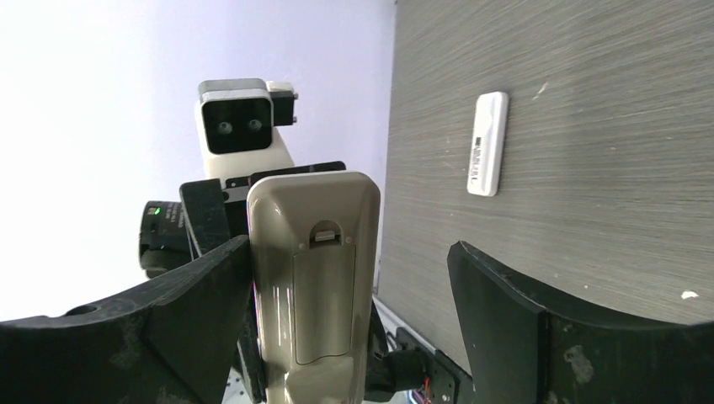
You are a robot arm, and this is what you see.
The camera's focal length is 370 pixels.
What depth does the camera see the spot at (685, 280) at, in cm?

26.9 cm

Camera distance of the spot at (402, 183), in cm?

73.2 cm

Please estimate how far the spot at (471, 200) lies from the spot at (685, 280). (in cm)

27.1 cm

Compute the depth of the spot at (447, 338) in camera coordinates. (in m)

0.561 m

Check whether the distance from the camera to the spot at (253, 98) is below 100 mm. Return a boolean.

false

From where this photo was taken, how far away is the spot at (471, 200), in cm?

52.0 cm

